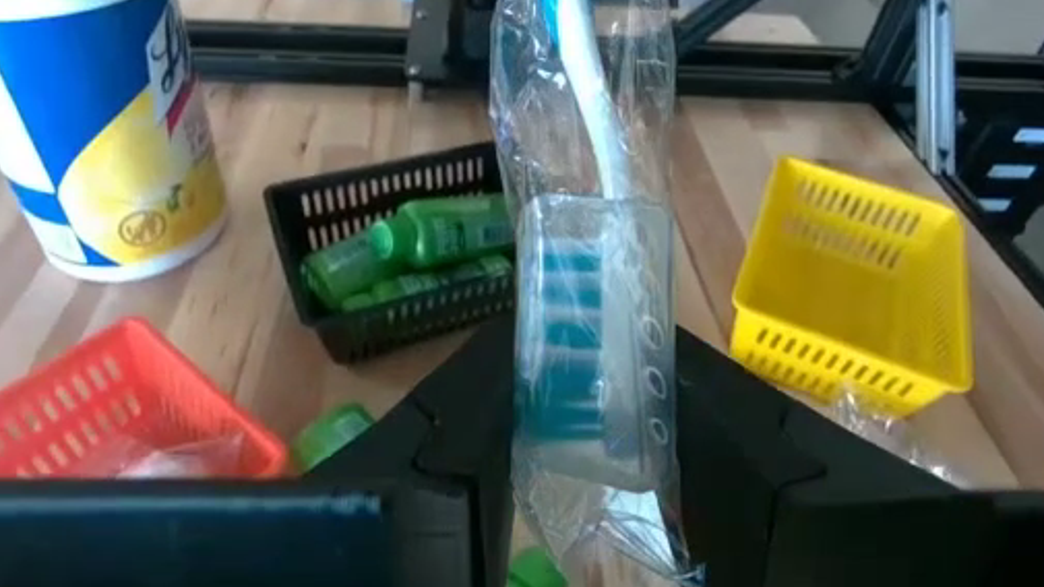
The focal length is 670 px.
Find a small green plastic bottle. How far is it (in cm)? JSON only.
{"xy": [451, 230], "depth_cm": 38.5}
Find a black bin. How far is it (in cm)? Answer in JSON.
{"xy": [327, 205], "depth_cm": 40.4}
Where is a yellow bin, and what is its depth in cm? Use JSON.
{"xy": [850, 294], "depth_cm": 43.3}
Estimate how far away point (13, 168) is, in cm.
34.2
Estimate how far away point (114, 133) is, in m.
0.335
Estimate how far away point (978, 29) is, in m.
2.723
